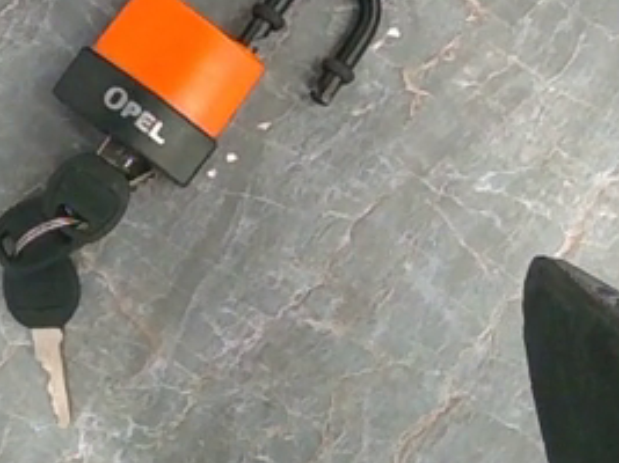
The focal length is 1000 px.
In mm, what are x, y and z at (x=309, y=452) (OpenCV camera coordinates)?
(-1, 66, 306)

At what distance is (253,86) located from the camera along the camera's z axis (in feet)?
0.918

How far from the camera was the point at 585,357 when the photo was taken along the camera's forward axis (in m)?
0.126

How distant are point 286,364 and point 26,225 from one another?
0.087 m

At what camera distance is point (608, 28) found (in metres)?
0.305

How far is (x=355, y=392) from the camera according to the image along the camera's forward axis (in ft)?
1.003

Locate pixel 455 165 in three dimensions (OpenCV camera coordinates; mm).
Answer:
(43, -20, 303)

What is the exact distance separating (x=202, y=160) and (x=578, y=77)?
118mm

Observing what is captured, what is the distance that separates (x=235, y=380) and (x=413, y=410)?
0.179 feet

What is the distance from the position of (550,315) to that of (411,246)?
0.164 metres

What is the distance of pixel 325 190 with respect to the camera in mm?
299

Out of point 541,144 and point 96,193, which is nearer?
point 96,193

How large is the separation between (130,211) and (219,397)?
0.061m

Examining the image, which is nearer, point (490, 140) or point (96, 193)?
point (96, 193)

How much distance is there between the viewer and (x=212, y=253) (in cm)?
29.7

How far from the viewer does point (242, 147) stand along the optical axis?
0.295 m

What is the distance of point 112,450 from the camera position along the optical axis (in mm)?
299

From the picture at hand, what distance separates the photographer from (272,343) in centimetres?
30.1

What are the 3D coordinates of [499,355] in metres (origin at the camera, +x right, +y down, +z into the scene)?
(0.056, 0.037, 0.310)

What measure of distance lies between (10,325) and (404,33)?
145 millimetres
